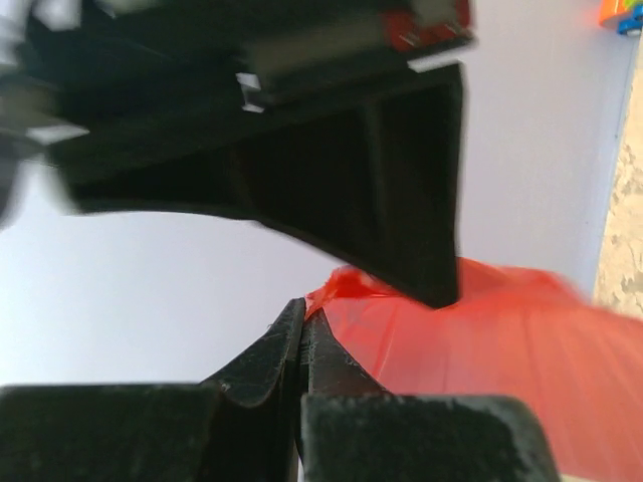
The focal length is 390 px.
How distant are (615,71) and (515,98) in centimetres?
13.4

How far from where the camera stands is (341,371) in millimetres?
82

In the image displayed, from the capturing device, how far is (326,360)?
0.088 meters

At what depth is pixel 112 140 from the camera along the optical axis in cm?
8.2

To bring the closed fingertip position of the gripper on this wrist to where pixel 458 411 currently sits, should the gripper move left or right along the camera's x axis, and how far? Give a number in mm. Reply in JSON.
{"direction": "right", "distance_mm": 19}

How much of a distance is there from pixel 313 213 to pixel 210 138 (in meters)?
0.036

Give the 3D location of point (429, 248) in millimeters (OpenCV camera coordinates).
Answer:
(32, 1, 125)

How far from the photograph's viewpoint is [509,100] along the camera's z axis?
1.837ft

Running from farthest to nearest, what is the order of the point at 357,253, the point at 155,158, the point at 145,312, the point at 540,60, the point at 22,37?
the point at 145,312
the point at 540,60
the point at 357,253
the point at 155,158
the point at 22,37

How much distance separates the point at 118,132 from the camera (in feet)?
0.268

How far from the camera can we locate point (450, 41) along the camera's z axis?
0.277 feet

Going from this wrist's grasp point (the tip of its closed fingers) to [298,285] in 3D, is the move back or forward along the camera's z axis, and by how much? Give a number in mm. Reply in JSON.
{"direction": "forward", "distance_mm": 453}

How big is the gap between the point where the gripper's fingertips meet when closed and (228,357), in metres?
0.518

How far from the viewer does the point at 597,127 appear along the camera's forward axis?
0.555m

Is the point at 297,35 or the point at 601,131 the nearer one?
the point at 297,35

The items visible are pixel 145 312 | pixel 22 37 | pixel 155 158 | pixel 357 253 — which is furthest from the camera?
pixel 145 312

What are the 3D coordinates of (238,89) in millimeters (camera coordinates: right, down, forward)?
(-19, -33, 83)

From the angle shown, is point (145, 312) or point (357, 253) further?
point (145, 312)

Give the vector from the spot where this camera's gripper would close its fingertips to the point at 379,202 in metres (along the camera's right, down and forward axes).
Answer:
(0.023, -0.037, -0.034)

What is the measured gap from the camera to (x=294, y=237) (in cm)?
10.8

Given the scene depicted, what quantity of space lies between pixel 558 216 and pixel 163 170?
62.2 cm

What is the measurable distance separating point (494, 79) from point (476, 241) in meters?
0.236

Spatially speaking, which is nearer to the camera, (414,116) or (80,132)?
(80,132)

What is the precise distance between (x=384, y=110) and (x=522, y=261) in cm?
57.5

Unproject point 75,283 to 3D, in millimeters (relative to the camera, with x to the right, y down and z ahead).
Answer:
(-396, 62, 609)

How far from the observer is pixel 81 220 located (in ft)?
1.945

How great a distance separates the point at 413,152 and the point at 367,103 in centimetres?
2.3
